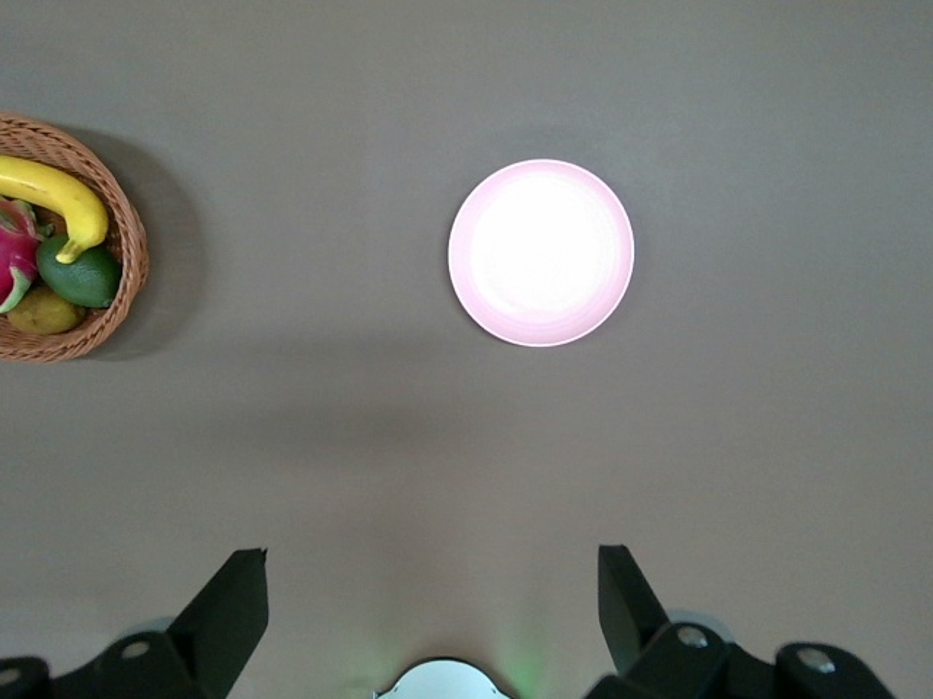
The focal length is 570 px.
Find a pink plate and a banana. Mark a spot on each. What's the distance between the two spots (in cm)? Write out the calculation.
Pink plate: pixel (543, 243), depth ≈ 61.6 cm
Banana: pixel (37, 182), depth ≈ 55.4 cm
Gap in the image plane ≈ 51.1 cm
Depth gap = 61.6 - 55.4 = 6.2 cm
Distance = sqrt(gap in the image plane^2 + depth gap^2) = sqrt(51.1^2 + 6.2^2) = 51.5 cm
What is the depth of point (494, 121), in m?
0.600
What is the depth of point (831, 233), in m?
0.616
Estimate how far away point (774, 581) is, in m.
0.693
